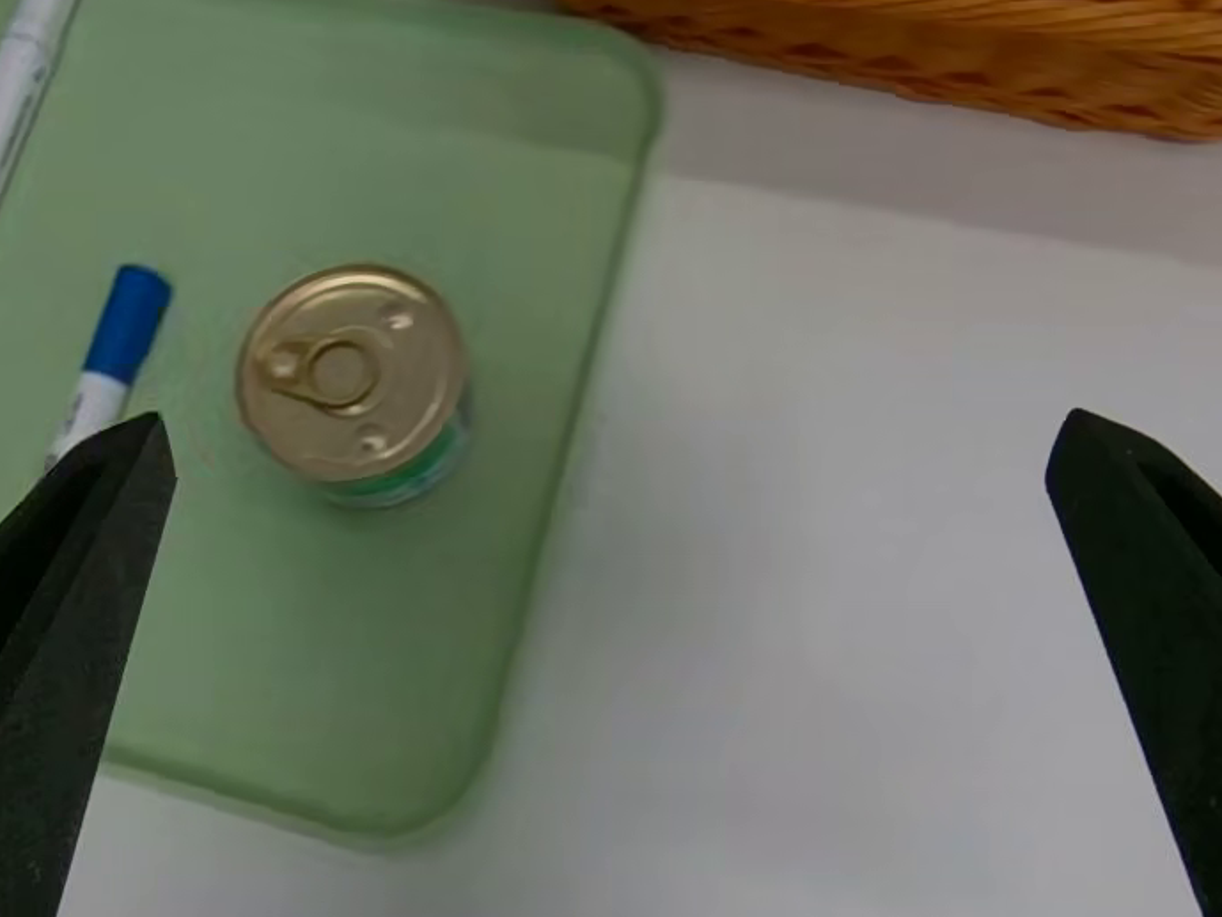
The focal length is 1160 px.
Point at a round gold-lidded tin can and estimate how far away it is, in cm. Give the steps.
Pixel: (352, 355)
Endpoints: (352, 266), (352, 504)
Size in pixels = 504 - 266 = 238 px
Physical size ≈ 6.9 cm
Distance from the camera = focal length * physical size / size in pixels = 1160 * 6.9 / 238 = 33.6 cm
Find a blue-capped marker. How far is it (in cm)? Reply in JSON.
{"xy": [139, 289], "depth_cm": 36.5}
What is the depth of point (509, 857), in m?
0.320
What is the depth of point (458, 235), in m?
0.374
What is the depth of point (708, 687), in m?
0.326
